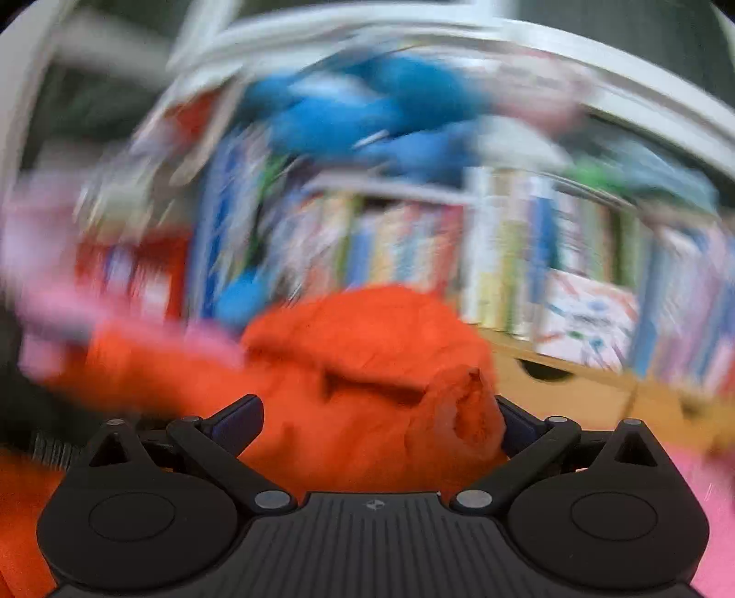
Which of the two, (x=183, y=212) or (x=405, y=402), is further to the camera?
(x=183, y=212)

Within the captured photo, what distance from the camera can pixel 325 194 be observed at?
0.416 meters

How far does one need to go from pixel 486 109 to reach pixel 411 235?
21.9 cm

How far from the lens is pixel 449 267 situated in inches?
14.72

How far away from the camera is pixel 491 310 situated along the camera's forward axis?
1.396ft

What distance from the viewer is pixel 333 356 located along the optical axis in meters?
0.291

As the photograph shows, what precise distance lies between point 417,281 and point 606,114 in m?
0.465

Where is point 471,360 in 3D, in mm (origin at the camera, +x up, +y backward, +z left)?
(-37, -282, -81)

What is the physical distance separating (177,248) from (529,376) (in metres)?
0.483

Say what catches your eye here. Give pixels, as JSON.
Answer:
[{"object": "bunched sleeve cuff", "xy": [468, 414]}]

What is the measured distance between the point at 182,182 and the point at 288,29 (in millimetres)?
420

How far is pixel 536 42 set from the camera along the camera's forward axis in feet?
1.243

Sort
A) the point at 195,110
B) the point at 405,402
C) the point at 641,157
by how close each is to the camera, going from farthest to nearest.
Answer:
1. the point at 195,110
2. the point at 641,157
3. the point at 405,402

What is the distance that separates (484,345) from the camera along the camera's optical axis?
30.1 centimetres

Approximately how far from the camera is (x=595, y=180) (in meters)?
0.380

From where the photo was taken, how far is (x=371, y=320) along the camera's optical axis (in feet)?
1.140

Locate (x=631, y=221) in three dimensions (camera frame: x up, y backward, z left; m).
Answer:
(0.124, -0.346, -0.337)

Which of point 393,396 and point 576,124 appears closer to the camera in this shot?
point 393,396
